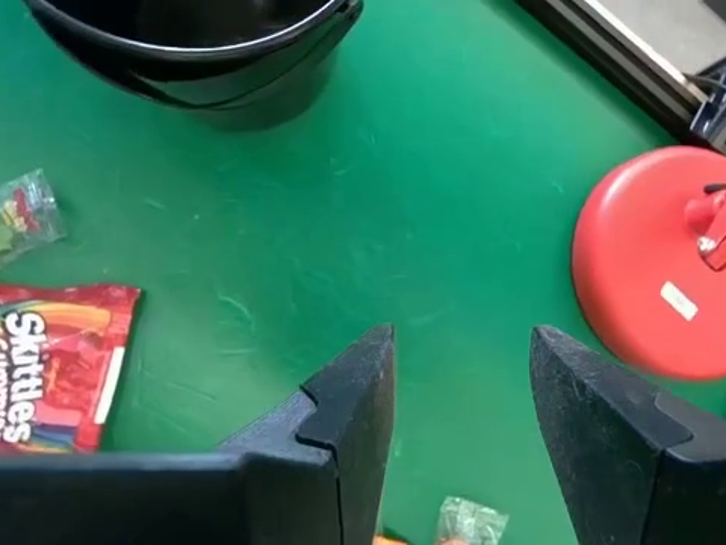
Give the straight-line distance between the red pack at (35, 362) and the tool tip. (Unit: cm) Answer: Roughly 24.3 centimeters.
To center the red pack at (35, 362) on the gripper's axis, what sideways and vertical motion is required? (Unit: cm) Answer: 20.4 centimeters to the left, 7.1 centimeters down.
